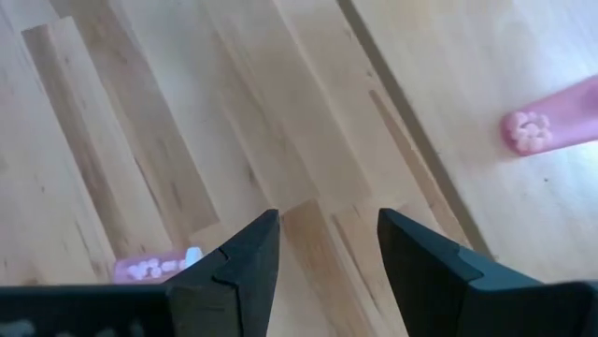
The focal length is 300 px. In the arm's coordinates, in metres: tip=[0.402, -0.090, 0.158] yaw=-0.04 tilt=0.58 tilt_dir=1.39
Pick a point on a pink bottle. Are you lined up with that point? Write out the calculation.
Pink bottle: at (553, 124)
Spot straight below the gripper: (300, 227)
Offset right in the image ≈ 0.115 m
Offset up in the image ≈ 0.048 m
Image right, in the arm's axes = (cos(yaw), sin(yaw)) = (cos(-0.04), sin(-0.04)) = (0.999, -0.040)
Image up, in the arm's axes = (-sin(yaw), cos(yaw)) = (0.040, 0.999)
Move = offset right × image right + offset up × image up = 0.115 × (0.999, -0.040) + 0.048 × (0.040, 0.999) = (0.117, 0.043) m
New position = tip + move = (0.402, -0.090) + (0.117, 0.043) = (0.519, -0.047) m
Distance to move = √(0.117² + 0.043²) = 0.125 m
Lined up (within 0.02 m)? 0.125 ≥ 0.02, so no
